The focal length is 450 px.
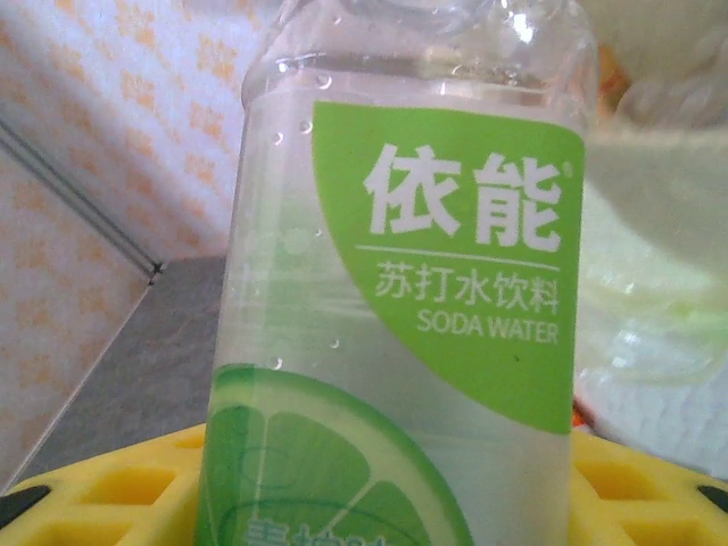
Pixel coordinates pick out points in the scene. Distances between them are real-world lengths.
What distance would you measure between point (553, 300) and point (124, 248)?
3.003ft

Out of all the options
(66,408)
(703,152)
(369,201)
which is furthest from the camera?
(66,408)

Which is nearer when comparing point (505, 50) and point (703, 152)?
point (505, 50)

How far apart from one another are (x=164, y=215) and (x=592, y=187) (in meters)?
0.759

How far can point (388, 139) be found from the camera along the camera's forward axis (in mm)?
61

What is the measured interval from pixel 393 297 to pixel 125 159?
0.739 m

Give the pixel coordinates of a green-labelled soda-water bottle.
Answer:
(398, 296)

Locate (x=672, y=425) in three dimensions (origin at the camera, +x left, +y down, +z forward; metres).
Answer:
(-0.160, 0.083, 0.232)

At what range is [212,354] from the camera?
23.87 inches

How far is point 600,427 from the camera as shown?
298 mm

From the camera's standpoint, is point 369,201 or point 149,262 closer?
point 369,201

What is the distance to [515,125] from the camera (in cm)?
6.2

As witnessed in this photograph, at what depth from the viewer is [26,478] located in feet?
1.955

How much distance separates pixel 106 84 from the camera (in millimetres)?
567

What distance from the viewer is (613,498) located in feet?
0.233

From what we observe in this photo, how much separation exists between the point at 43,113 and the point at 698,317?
809 mm

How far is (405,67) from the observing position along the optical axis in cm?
6.4

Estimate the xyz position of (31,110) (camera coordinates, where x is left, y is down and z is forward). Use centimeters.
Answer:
(49.7, -23.3, 64.9)
